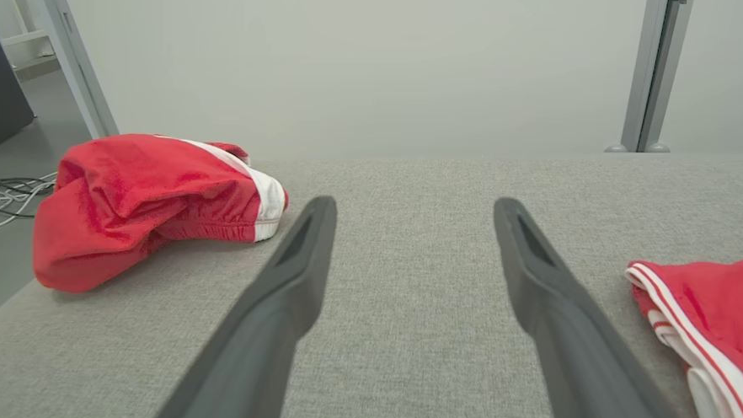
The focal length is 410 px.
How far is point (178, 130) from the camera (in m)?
0.793
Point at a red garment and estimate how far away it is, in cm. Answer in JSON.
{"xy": [152, 190], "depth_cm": 26.2}
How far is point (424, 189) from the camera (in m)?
0.369
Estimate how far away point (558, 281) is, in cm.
7.8
